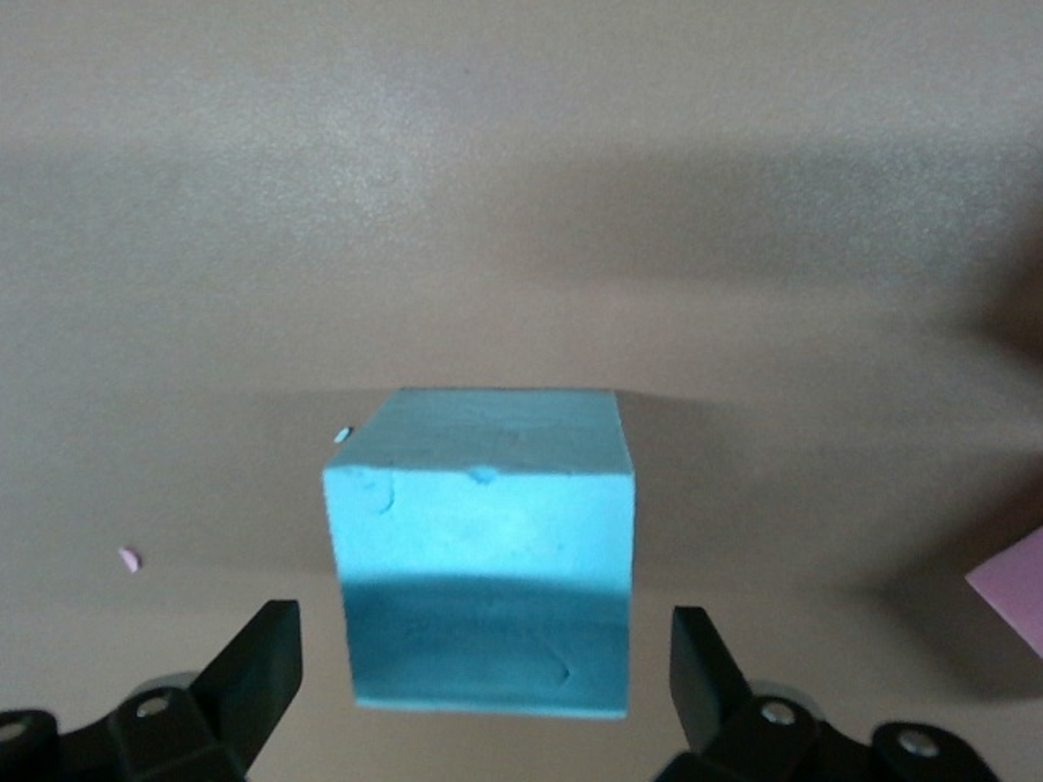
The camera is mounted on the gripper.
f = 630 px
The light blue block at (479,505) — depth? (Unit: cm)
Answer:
Around 12.6 cm.
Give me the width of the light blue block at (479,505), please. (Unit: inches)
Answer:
Around 2.4 in.
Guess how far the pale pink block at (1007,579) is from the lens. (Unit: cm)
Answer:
Around 17.6 cm.
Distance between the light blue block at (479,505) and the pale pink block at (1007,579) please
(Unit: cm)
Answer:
Around 15.6 cm.
